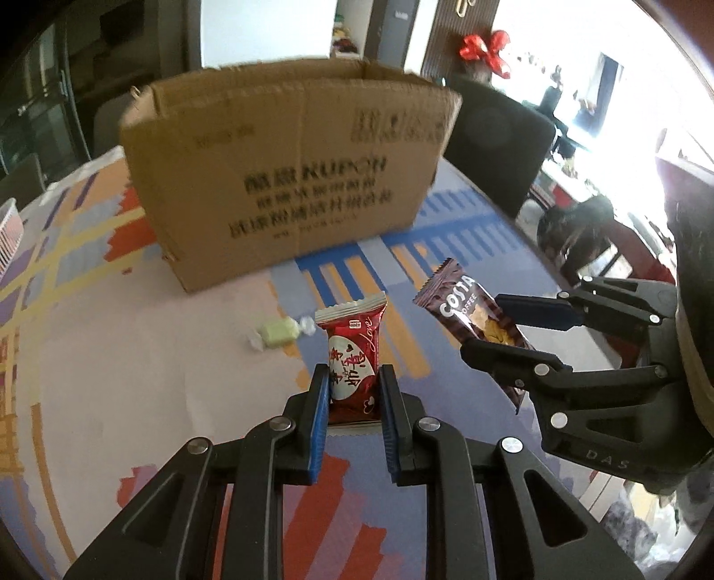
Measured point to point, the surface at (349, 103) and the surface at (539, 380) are 17.4 centimetres apart.
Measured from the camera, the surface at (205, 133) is 10.7 centimetres away.
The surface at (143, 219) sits 24.5 centimetres from the camera.
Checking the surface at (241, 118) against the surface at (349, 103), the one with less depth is the surface at (241, 118).
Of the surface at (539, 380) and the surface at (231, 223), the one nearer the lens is the surface at (539, 380).
